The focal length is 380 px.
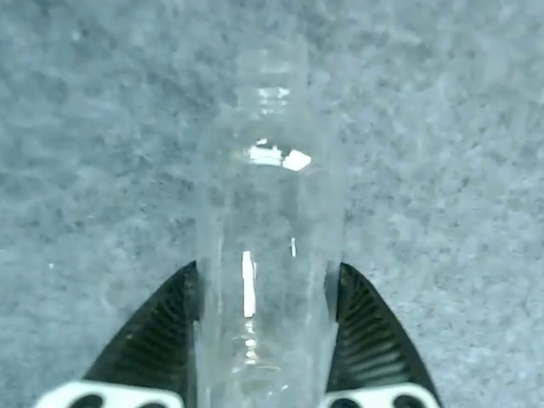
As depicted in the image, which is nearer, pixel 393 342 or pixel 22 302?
pixel 393 342

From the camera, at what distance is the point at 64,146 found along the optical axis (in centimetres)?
11.6

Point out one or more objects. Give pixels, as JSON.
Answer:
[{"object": "clear plastic bottle", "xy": [268, 188]}]

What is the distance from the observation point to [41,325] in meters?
0.134

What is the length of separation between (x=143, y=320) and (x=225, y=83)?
0.068 meters

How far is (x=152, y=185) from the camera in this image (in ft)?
0.397

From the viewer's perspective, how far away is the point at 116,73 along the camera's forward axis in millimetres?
110

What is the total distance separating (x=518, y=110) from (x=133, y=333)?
0.126 m

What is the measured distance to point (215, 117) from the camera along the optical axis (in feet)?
0.378

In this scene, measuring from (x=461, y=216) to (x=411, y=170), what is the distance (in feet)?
0.081

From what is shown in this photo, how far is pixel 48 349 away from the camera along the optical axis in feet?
0.449

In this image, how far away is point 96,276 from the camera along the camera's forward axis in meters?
0.129

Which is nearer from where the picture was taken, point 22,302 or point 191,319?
point 191,319

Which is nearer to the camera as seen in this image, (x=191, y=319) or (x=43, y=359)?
(x=191, y=319)

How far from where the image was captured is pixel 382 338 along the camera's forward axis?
0.301 ft

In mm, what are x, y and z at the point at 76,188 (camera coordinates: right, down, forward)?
(-64, -5, 120)

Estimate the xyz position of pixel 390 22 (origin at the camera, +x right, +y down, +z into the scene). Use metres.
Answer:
(0.031, -0.052, 0.110)

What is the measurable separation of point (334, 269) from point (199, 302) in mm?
46
